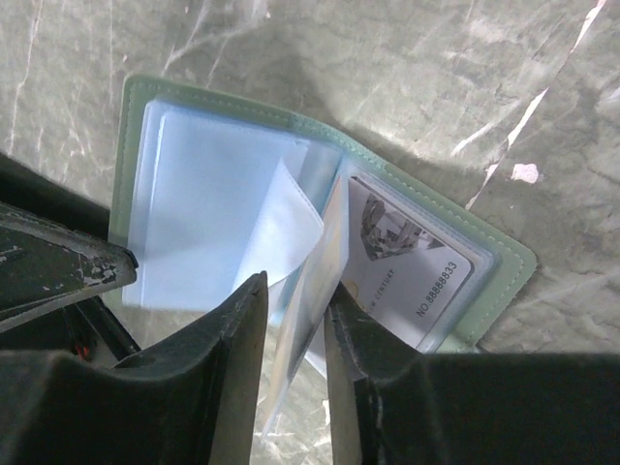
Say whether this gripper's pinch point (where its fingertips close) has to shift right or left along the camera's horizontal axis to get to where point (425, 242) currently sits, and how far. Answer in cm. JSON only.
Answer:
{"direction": "right", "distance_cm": 4.5}

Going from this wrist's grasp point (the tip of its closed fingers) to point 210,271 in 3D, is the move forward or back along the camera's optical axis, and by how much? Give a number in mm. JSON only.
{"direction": "forward", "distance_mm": 34}

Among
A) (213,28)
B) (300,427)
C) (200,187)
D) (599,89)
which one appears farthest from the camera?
(300,427)

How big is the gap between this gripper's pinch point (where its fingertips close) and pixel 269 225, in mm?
32

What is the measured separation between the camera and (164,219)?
0.526ft

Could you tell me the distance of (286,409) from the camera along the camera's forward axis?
0.23 meters

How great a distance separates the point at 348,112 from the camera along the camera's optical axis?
15.5cm

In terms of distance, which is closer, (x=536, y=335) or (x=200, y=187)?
(x=536, y=335)

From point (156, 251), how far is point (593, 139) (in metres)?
0.15

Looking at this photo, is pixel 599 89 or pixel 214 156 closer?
pixel 599 89

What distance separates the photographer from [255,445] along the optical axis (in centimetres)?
25.7

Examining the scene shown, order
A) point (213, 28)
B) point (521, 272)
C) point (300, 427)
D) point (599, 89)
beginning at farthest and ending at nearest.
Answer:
point (300, 427) → point (213, 28) → point (521, 272) → point (599, 89)

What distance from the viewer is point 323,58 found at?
15.6 cm

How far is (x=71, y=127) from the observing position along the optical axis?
29.8cm

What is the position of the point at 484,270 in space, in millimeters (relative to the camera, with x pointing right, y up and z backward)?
(57, -13, -137)

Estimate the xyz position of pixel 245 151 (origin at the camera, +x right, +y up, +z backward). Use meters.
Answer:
(-0.024, 0.030, -0.154)

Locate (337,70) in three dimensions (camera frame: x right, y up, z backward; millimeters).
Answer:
(10, 59, -154)

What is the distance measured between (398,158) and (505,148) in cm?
3.5

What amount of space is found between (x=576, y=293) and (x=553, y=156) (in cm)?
4.1

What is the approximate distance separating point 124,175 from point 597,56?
0.15 meters

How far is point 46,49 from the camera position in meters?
0.29

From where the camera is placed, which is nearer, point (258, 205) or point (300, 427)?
point (258, 205)

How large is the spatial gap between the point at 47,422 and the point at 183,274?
15.0cm

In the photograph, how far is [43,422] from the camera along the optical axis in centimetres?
3.2

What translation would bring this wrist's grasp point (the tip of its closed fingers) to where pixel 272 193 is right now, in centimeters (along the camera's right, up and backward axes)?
(-0.9, 3.3, -1.7)

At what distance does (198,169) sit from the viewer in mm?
152

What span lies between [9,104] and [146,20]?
0.753ft
